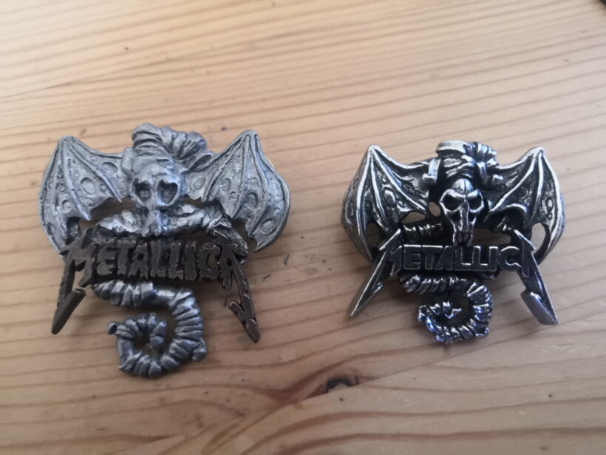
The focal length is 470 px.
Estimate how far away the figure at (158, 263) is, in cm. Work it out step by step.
Edges: (152, 124), (152, 377)
Actual size ≈ 5.1 cm
Apparent size = 377 − 124 = 253 px
Depth = focal length × actual size / apparent size = 470 × 5.1 / 253 = 9.5 cm
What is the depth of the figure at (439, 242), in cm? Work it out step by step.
Edges: (341, 223), (564, 223)
Actual size ≈ 4.5 cm
Apparent size = 564 − 341 = 223 px
Depth = focal length × actual size / apparent size = 470 × 4.5 / 223 = 9.5 cm
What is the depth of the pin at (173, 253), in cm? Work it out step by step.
Edges: (147, 123), (147, 377)
Actual size ≈ 5.1 cm
Apparent size = 377 − 123 = 254 px
Depth = focal length × actual size / apparent size = 470 × 5.1 / 254 = 9.4 cm
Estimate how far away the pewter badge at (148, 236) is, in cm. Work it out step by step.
Edges: (151, 124), (151, 377)
Actual size ≈ 5.1 cm
Apparent size = 377 − 124 = 253 px
Depth = focal length × actual size / apparent size = 470 × 5.1 / 253 = 9.5 cm
